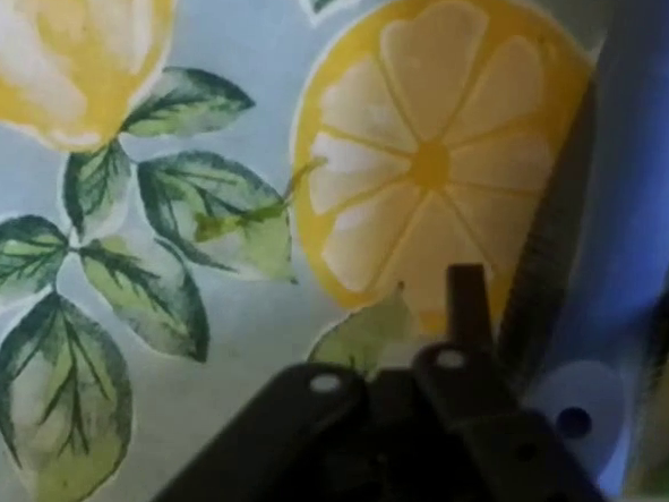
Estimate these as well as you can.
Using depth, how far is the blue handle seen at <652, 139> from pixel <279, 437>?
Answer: Between the blue handle seen at <652, 139> and pixel <279, 437>, the distance is 86 millimeters.
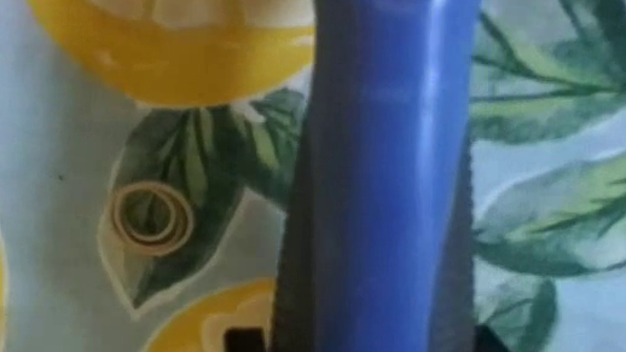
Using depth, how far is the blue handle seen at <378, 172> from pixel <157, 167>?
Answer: Between the blue handle seen at <378, 172> and pixel <157, 167>, the distance is 67 millimeters.
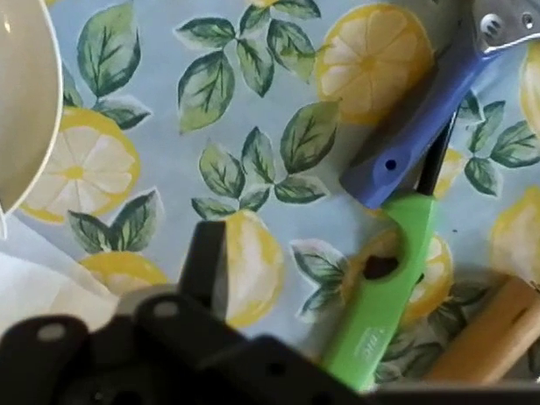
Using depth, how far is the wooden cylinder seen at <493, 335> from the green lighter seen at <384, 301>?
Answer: Between the wooden cylinder seen at <493, 335> and the green lighter seen at <384, 301>, the distance is 84 millimeters.
